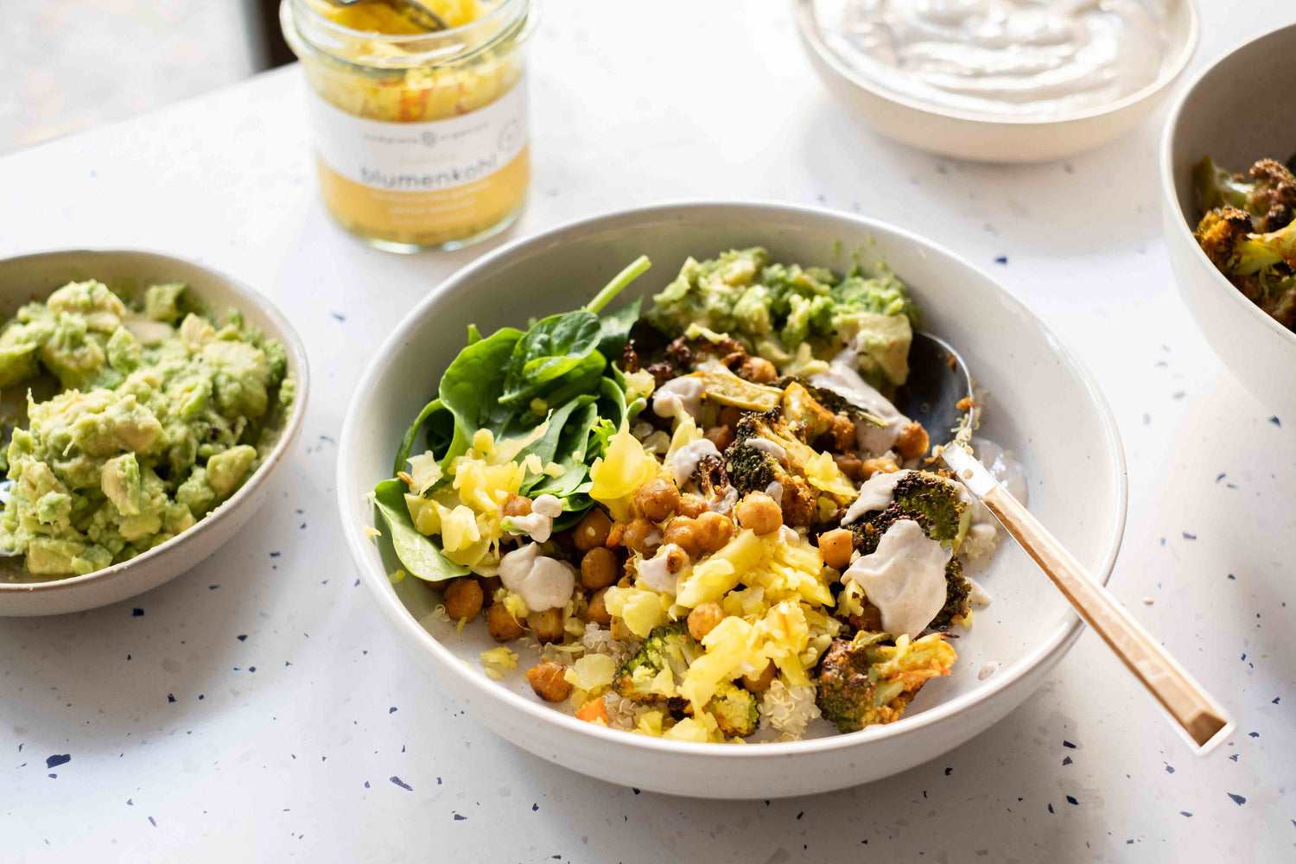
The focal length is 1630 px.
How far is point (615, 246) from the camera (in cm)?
55.0
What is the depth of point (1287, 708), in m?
0.473
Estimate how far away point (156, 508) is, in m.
0.479
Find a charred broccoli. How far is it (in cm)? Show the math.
Location: (937, 524)
Edges: (899, 479), (966, 617)
Size in the image = √((966 - 899)² + (617 - 479)²) = 153 px
Physical size ≈ 4.3 cm
Distance = focal length × physical size / size in the image = 1630 × 4.3 / 153 = 45.8 cm
